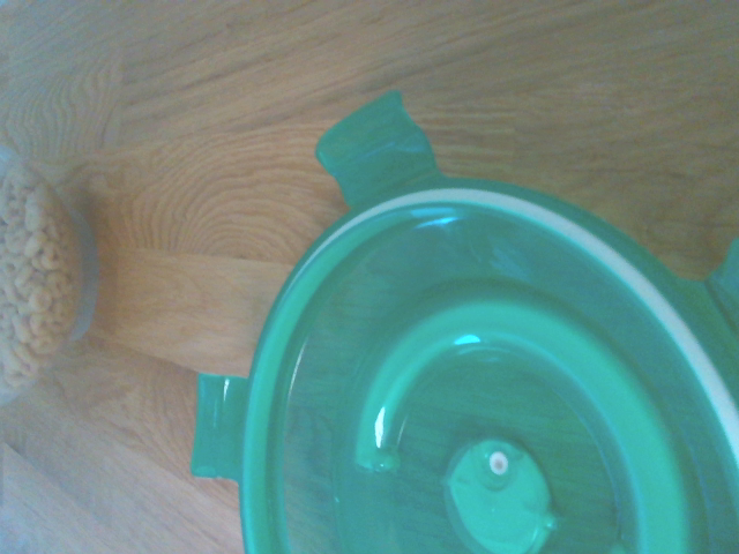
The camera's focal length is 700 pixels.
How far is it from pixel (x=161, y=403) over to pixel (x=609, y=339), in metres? 0.24 metres
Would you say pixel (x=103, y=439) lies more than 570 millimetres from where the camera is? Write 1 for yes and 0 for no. 0
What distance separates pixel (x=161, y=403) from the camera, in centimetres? 34 centimetres
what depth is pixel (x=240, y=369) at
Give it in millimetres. 289 millimetres
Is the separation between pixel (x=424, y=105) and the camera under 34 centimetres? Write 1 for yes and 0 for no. 1
